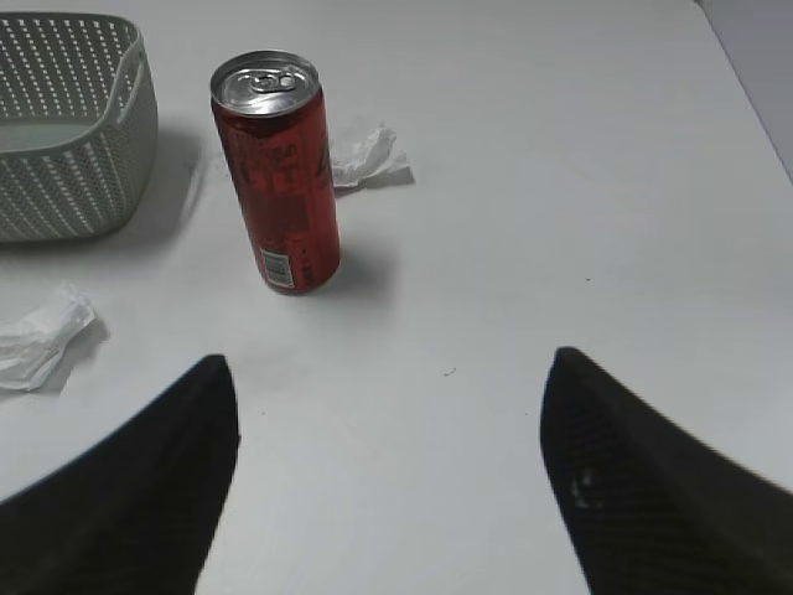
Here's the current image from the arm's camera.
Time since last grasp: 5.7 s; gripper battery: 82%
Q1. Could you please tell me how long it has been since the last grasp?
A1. 5.7 s

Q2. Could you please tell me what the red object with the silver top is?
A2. A drink can

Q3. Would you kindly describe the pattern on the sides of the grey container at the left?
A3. Its sides are covered with rows of small holes.

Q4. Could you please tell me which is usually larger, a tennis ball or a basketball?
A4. A basketball

Q5. Give me the fingertip distance to the cola at <279, 171>. Report lengths in inches.
A5. approx 8.5 inches

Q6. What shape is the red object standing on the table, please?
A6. A tall cylinder

